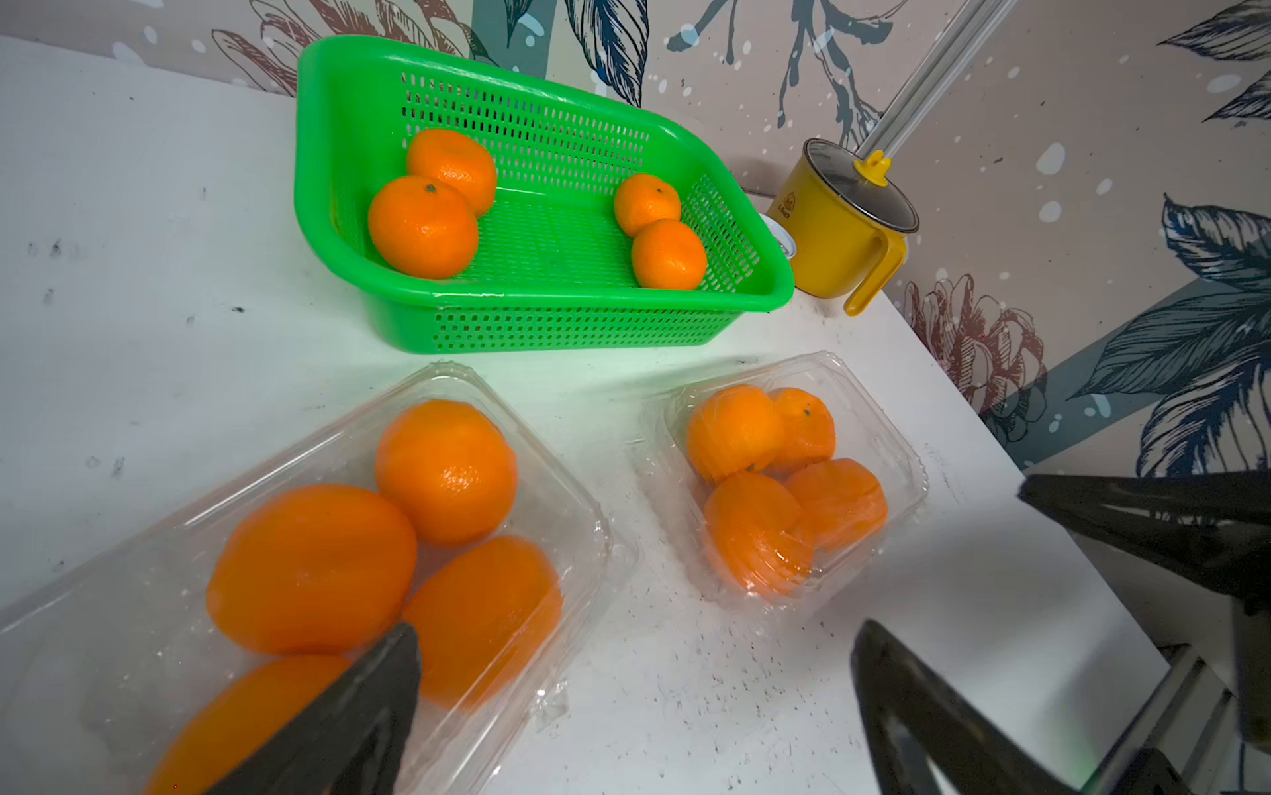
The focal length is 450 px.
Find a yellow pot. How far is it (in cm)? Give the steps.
Pixel: (845, 213)
Edges: (781, 187), (905, 256)
Size in the image = √((905 - 781)² + (256 - 187)²) = 142 px
Real size ≈ 16.7 cm
Distance from the camera = focal length × real size / size in the image = 450 × 16.7 / 142 = 52.9 cm
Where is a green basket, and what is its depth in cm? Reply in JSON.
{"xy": [553, 177], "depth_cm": 47.5}
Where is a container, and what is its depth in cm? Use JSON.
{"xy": [116, 658], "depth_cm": 19.0}
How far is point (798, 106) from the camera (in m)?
0.68
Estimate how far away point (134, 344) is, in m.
0.26
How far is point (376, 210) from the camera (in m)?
0.33
